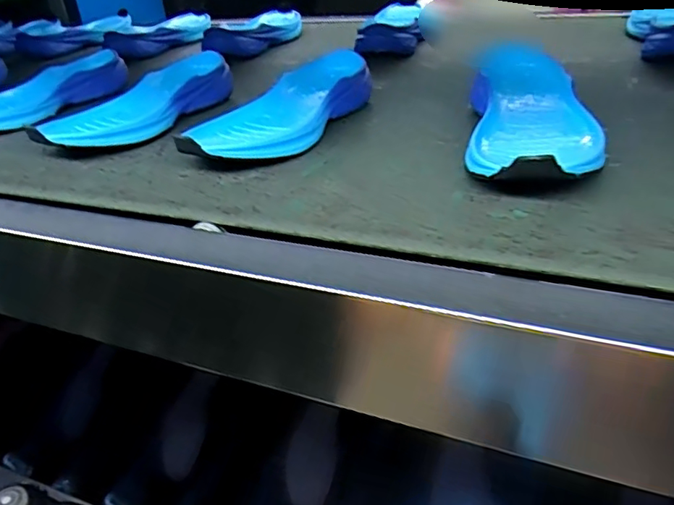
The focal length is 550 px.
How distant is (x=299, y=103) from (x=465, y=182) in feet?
0.71

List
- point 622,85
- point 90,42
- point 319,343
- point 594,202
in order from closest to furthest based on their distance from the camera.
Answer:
point 594,202, point 622,85, point 319,343, point 90,42

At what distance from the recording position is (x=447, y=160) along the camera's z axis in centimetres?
46.3

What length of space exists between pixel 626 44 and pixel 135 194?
2.128ft

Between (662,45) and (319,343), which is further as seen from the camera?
(319,343)

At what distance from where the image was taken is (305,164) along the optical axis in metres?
0.47

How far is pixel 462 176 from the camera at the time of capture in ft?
1.43

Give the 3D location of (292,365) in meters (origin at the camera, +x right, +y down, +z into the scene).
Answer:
(-0.065, 0.163, 0.789)

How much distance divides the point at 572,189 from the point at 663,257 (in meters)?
0.10

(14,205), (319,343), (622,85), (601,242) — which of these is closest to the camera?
(601,242)

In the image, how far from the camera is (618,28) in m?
0.79

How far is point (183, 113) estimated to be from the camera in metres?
0.59

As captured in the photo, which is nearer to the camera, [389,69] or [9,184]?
[9,184]

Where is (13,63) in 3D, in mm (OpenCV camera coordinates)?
(-557, -326, 902)

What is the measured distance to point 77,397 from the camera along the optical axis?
0.82 m

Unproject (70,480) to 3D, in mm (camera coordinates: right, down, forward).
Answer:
(-367, 315, 727)

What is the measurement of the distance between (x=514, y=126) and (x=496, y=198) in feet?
0.32

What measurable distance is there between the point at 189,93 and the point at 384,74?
9.46 inches

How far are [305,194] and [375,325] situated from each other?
407 mm

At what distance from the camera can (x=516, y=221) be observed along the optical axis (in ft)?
1.22

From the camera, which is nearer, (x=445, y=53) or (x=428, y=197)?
(x=428, y=197)

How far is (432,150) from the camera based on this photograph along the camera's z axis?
0.48m

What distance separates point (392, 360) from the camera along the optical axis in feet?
2.58
